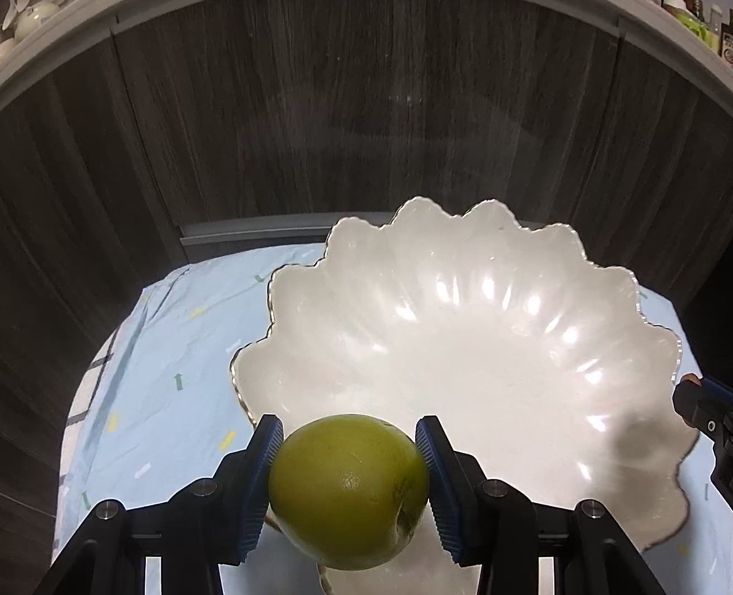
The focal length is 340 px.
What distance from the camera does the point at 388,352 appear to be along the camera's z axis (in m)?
0.237

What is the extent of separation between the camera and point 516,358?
0.238 metres

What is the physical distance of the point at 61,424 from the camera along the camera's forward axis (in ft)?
1.617

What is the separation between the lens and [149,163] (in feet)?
1.208

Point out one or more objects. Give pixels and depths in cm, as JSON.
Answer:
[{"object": "pale blue tablecloth", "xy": [158, 360], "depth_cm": 23.0}, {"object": "white scalloped bowl", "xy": [465, 348], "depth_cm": 24.4}, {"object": "green apple", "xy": [349, 491], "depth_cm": 7.1}]

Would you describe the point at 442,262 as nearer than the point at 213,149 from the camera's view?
Yes

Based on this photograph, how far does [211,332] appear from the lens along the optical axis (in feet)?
0.824

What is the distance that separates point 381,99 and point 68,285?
678mm

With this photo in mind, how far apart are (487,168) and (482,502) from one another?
419 millimetres

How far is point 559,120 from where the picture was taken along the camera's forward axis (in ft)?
1.115

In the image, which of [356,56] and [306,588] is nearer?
[306,588]

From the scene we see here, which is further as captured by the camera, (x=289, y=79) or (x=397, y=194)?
(x=397, y=194)

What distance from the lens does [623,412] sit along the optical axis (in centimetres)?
18.4

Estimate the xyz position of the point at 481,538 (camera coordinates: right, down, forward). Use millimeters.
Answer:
(26, 51, 57)

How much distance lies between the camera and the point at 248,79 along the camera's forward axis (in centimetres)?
31.2

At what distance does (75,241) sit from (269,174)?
388 millimetres

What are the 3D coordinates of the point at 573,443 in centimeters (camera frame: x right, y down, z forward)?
(14.4, 9.5, 18.8)

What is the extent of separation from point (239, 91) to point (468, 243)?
0.300m
